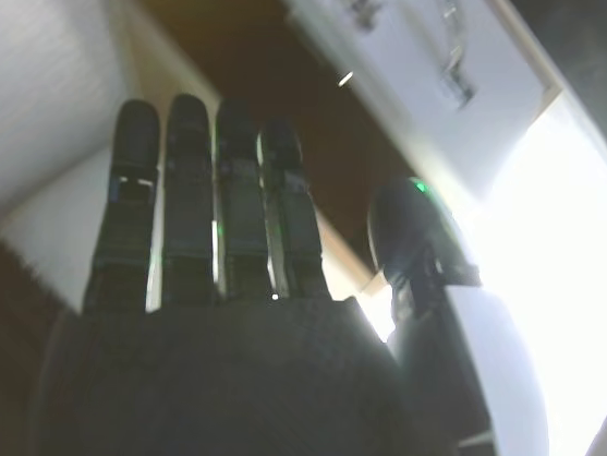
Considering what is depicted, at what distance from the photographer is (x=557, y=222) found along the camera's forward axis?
538 millimetres

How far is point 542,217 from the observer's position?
0.53m

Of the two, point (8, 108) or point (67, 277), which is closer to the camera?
point (8, 108)

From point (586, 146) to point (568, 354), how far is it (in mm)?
369

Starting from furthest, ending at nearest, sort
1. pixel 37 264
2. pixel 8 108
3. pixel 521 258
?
1. pixel 521 258
2. pixel 37 264
3. pixel 8 108

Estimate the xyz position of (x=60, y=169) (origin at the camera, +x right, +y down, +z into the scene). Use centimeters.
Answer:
(-25.1, -6.0, 36.6)

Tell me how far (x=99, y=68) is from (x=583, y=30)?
81.5 centimetres

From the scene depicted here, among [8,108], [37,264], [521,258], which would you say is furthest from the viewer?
[521,258]

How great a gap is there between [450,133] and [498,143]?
0.05m

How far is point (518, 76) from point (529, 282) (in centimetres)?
32.4

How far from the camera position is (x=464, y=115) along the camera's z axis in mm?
291

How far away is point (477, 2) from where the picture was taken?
1.076ft

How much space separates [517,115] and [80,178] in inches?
17.52

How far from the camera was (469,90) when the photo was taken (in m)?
0.30

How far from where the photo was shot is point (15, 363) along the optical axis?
0.48m

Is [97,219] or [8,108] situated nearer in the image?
[8,108]

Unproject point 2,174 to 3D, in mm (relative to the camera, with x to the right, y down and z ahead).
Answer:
(-262, -47, 304)

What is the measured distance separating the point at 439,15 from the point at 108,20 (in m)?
0.27

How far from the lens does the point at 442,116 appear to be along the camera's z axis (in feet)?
0.93

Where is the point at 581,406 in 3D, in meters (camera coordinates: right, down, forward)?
(0.431, 0.274, 0.477)

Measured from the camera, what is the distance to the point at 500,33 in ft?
1.07

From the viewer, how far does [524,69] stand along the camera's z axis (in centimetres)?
32.5
